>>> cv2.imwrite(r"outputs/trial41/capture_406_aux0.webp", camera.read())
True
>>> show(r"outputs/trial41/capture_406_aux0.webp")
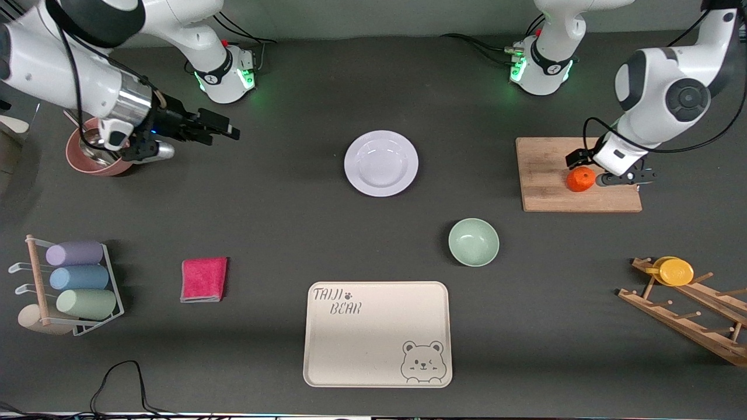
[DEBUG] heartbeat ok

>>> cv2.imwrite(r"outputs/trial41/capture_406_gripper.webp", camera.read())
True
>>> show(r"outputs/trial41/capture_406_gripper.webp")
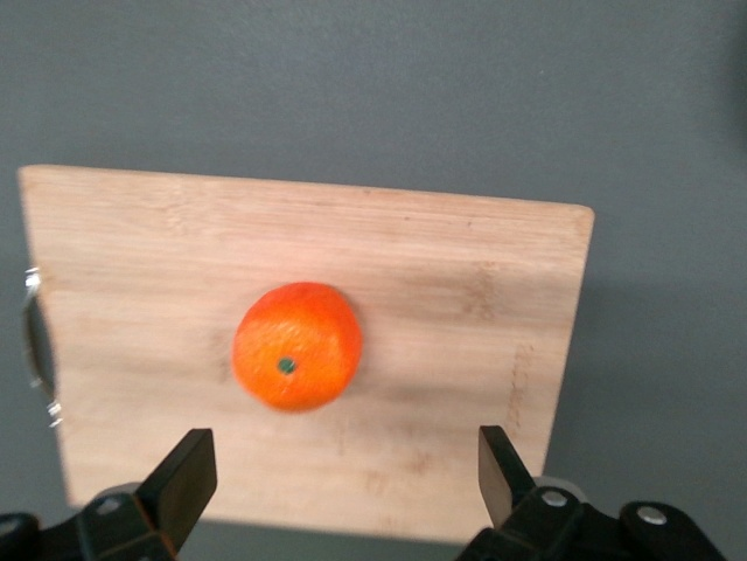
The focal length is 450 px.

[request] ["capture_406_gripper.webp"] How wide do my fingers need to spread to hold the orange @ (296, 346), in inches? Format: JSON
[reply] {"value_in": 2.5}
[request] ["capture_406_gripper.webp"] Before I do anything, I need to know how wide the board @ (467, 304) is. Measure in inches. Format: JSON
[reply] {"value_in": 12.9}
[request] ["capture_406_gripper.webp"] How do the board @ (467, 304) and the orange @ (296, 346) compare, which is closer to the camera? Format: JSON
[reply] {"value": "orange"}
